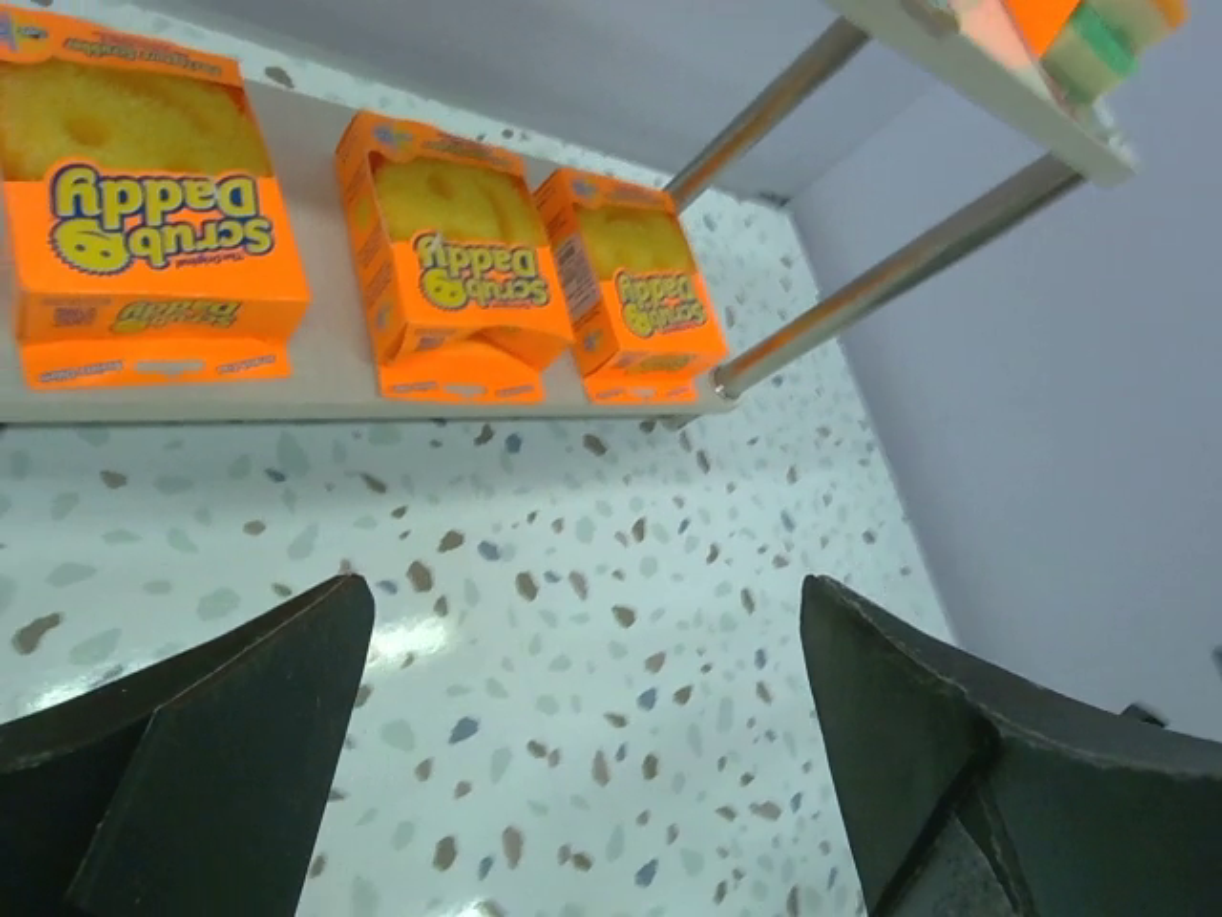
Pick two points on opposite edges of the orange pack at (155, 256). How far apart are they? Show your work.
Real span ≈ 15.0 cm
Opposite edges: (145, 39), (162, 383)
Span in the image = sqrt((162 - 145)^2 + (383 - 39)^2) = 344 px
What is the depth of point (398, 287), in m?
0.361
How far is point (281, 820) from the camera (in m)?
0.108
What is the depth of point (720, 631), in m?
0.558
